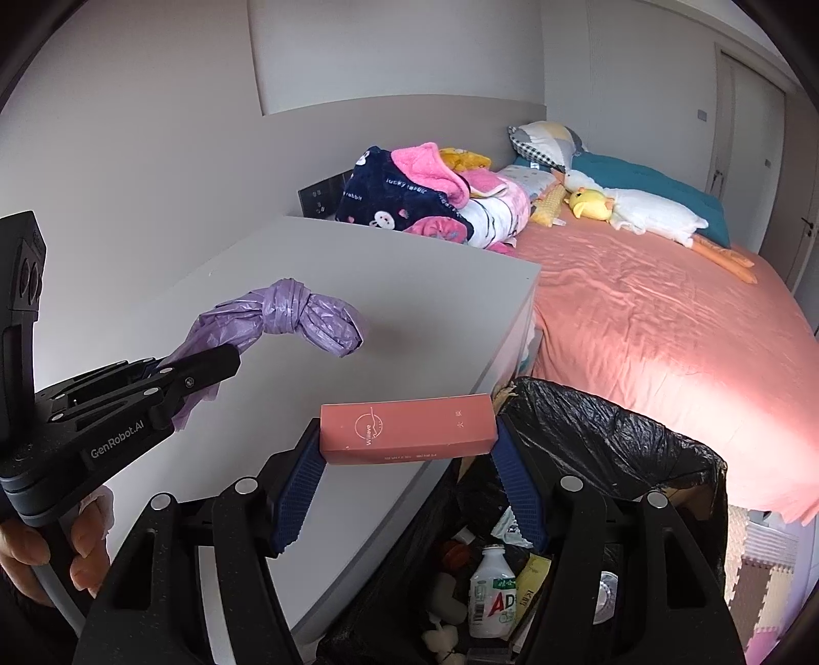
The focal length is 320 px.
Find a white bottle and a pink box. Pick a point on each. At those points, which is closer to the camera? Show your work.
White bottle: at (489, 589), depth: about 31.1 cm
Pink box: at (407, 427), depth: about 10.8 cm
Depths: 10.8 < 31.1
Closer: pink box
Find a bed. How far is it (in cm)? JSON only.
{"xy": [666, 317], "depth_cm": 67.0}
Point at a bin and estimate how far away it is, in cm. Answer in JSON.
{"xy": [615, 435], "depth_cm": 29.7}
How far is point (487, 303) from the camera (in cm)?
30.3
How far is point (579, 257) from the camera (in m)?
0.888
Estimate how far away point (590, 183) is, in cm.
116.3
